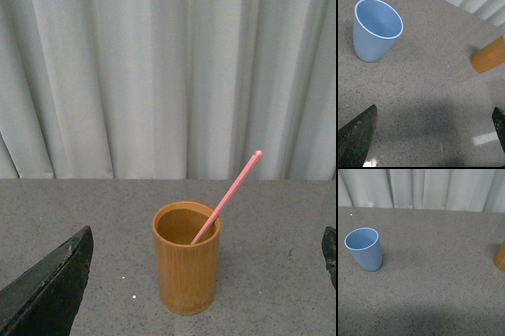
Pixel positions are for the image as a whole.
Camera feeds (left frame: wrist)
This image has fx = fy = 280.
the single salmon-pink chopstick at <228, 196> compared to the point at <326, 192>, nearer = The single salmon-pink chopstick at <228, 196>
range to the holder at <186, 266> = 0.314 meters
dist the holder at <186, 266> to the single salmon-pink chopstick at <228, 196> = 0.092 meters
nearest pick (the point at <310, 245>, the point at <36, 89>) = The point at <310, 245>
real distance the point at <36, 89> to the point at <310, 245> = 0.601 meters
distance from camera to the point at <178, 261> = 0.312 meters
